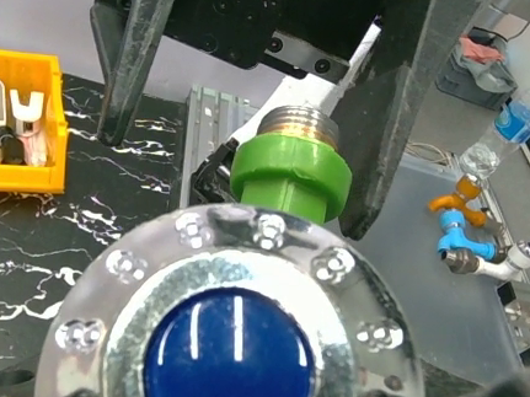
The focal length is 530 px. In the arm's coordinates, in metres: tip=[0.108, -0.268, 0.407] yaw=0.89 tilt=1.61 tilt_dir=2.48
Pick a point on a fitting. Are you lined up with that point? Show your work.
Fitting: pixel (290, 172)
Going straight down, the gripper lands at: (231, 274)
Error right in the image ≈ -0.005 m (measured in the arm's xy plane; from this camera angle, the point appears right of the landing spot)
Error up in the image ≈ -0.007 m (measured in the arm's xy plane; from this camera angle, the point appears above the landing spot)
Image right, in the arm's axes = (cos(yaw), sin(yaw)) = (cos(0.89), sin(0.89)) = (0.629, 0.777)
Image up, in the arm's axes = (-sin(yaw), cos(yaw)) = (-0.777, 0.629)
Move = error right * image right + error up * image up = -0.005 * (0.629, 0.777) + (-0.007) * (-0.777, 0.629) = (0.002, -0.008) m
Goal = tip + move = (0.108, -0.268) + (0.002, -0.008) = (0.110, -0.276) m
Length of the move = sqrt(0.002^2 + (-0.008)^2) = 0.008 m
Lined up (within 0.02 m)? 0.008 < 0.02, so yes
